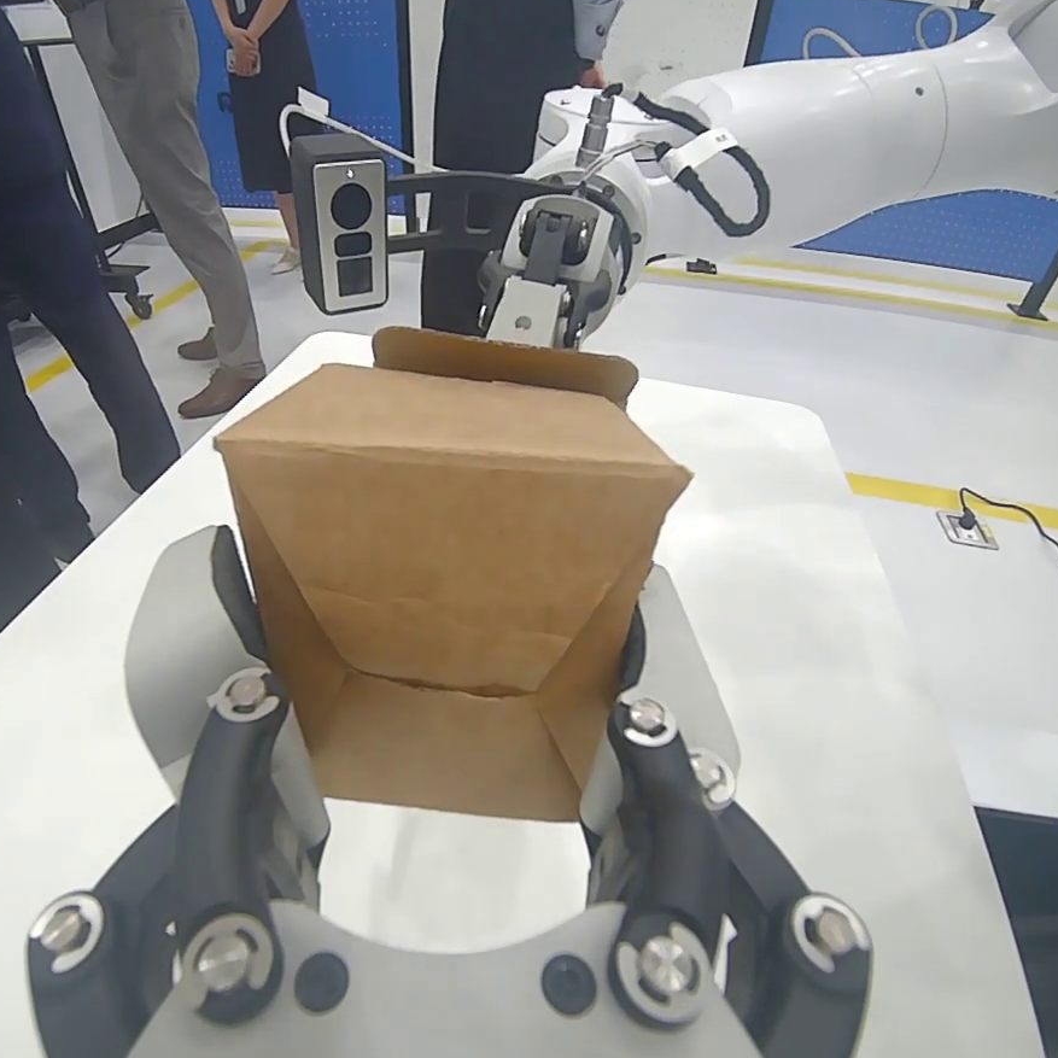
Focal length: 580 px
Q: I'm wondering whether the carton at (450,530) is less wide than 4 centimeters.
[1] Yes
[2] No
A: 2
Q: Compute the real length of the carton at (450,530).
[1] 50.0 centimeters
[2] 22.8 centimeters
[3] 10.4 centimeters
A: 3
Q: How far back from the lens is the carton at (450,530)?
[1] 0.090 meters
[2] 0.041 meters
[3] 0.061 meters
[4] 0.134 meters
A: 1
